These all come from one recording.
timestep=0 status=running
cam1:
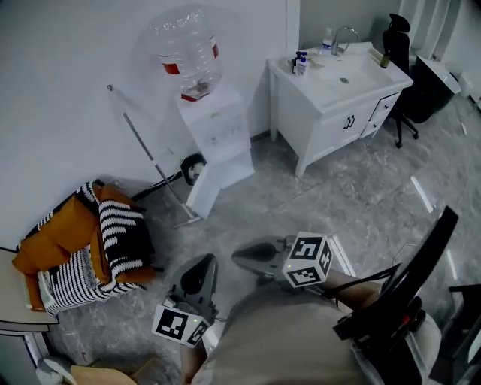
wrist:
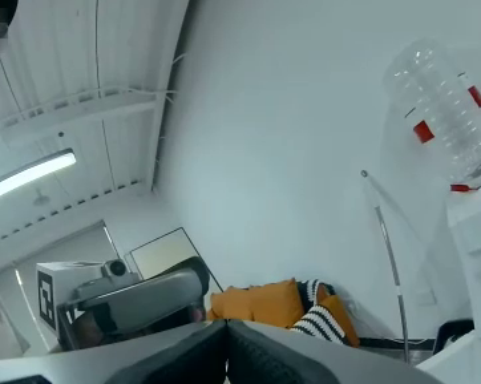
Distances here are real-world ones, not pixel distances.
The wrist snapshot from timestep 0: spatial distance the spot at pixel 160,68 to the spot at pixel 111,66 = 0.45 m
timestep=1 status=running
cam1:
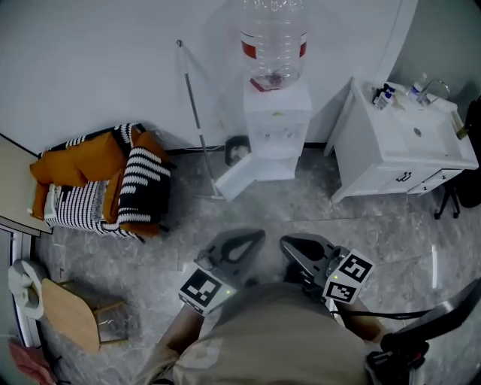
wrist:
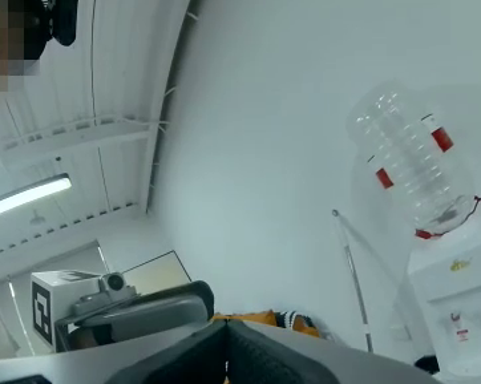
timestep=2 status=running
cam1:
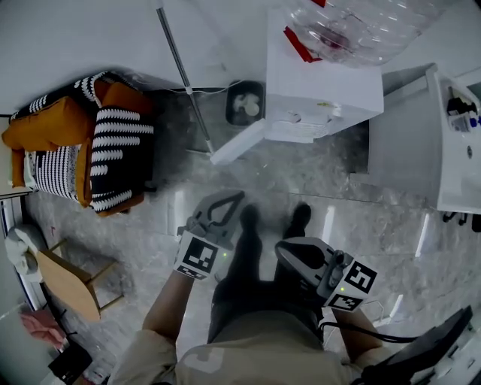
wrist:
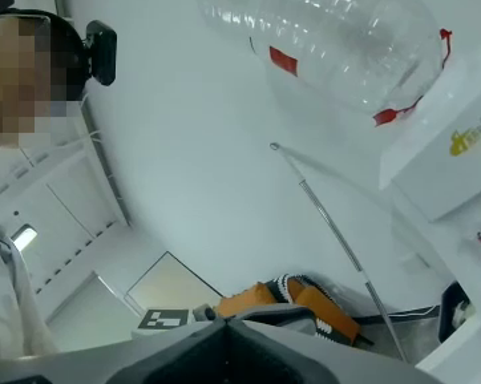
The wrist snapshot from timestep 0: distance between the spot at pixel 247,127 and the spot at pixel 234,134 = 0.16 m
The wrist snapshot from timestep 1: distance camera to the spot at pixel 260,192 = 1.26 m
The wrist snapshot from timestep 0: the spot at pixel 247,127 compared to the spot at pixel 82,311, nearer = the spot at pixel 82,311
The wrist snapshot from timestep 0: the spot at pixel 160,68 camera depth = 1.62 m
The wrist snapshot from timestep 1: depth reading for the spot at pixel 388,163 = 0.51 m
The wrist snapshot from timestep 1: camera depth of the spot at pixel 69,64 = 1.16 m
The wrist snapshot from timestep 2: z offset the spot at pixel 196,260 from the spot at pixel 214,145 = 1.37 m
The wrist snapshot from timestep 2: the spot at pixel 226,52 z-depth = 0.62 m
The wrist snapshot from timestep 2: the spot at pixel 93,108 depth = 1.49 m
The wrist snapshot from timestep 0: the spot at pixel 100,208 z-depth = 2.96 m
